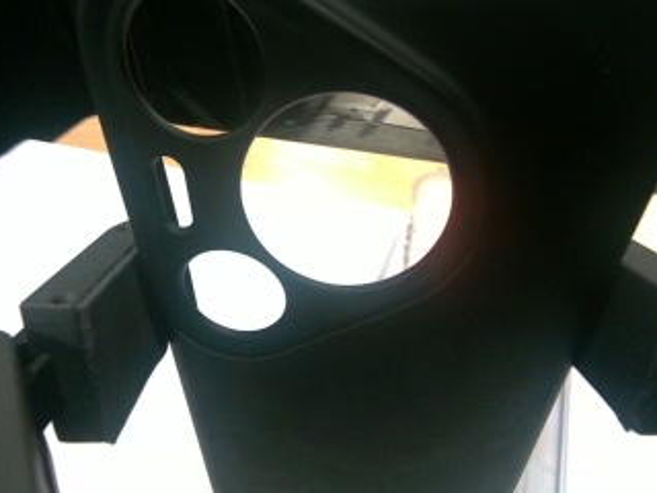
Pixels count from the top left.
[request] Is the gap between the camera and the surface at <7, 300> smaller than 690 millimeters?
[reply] Yes.
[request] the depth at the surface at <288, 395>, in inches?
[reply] 3.5 inches from the camera.
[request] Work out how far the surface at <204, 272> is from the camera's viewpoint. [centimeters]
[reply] About 37.7 centimeters from the camera.
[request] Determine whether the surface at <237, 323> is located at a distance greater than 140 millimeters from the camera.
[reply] Yes.
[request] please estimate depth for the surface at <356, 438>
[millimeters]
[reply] 93 millimeters, roughly.
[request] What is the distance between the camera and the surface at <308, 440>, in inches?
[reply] The depth is 3.7 inches.
